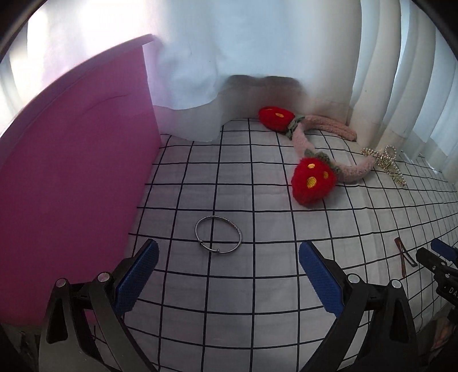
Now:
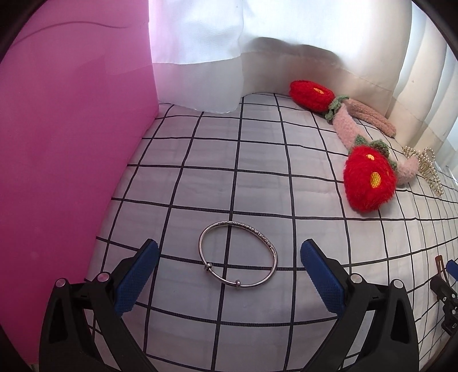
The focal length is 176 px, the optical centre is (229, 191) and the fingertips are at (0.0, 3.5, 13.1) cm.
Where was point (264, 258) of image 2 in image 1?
[233, 236]
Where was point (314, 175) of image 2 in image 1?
[270, 182]
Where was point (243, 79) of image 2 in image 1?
[221, 113]
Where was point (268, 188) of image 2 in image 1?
[238, 194]
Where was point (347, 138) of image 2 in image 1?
[300, 152]
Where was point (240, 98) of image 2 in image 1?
[220, 127]
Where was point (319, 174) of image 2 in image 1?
[274, 181]
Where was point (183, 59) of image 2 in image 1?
[175, 106]
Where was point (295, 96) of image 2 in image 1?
[262, 121]
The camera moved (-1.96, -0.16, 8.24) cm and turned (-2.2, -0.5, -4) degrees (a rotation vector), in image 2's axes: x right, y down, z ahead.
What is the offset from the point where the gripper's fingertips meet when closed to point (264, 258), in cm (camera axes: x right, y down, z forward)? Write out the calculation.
Same point in image 1: (233, 236)
Lens distortion: too large to triangulate
Depth by eye ≈ 11.0 cm
Right of the camera ≈ 2.3 cm
Down from the camera ≈ 4.5 cm
From the fingertips = (right, down, depth) - fingertips = (2.3, 4.5, 11.0) - (0.0, 3.5, 13.1) = (2.3, 1.0, -2.1) cm
Would the fingertips close on that exact spot? maybe
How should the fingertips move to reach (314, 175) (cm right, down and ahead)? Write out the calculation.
Same point in image 1: (270, 182)
Lens distortion: too large to triangulate
Depth by eye ≈ 14.7 cm
Right of the camera ≈ 7.8 cm
Down from the camera ≈ -1.4 cm
From the fingertips = (right, down, depth) - fingertips = (7.8, -1.4, 14.7) - (0.0, 3.5, 13.1) = (7.8, -4.9, 1.6) cm
Would the fingertips close on that exact spot? no
